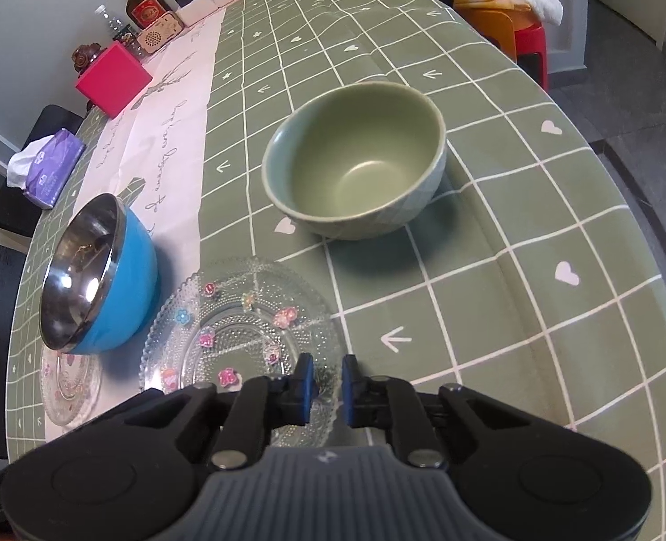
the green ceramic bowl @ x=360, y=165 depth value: 21.1 centimeters
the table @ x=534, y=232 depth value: 15.8 centimeters
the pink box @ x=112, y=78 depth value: 45.5 centimeters
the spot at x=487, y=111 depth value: 19.9 centimeters
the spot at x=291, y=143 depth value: 18.7 centimeters
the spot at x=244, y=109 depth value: 30.6 centimeters
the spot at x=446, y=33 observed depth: 24.4 centimeters
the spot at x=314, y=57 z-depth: 30.3 centimeters
